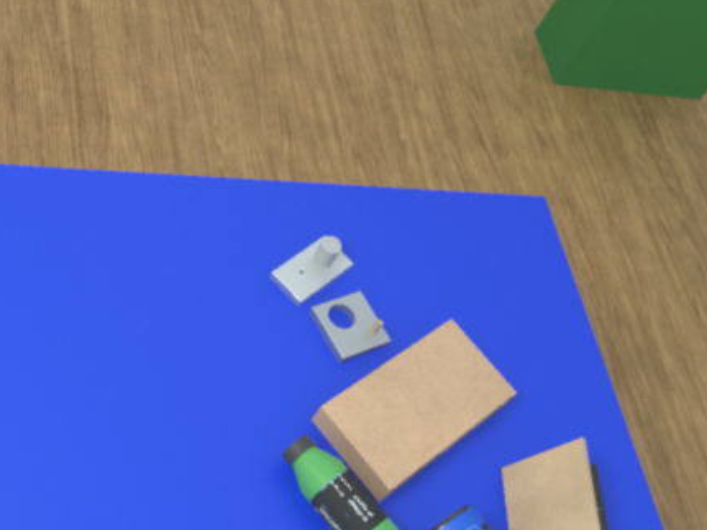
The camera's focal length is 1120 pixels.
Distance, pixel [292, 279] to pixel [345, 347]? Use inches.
about 3.5 inches
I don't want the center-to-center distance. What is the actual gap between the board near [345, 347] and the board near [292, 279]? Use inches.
about 0.4 inches
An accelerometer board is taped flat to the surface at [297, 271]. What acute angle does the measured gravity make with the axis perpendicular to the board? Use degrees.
about 0°
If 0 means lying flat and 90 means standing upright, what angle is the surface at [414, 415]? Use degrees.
about 0°
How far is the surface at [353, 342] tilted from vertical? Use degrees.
about 90°
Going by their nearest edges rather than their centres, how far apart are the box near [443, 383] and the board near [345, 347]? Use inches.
about 0.8 inches
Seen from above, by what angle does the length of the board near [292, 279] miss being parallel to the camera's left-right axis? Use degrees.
about 48°
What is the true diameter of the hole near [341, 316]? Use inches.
about 1.2 inches
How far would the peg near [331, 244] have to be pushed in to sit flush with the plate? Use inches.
about 1.1 inches
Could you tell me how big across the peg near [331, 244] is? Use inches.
about 0.9 inches
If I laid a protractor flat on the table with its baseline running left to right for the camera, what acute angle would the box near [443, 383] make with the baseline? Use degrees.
about 43°
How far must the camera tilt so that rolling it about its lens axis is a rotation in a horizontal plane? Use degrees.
about 41°
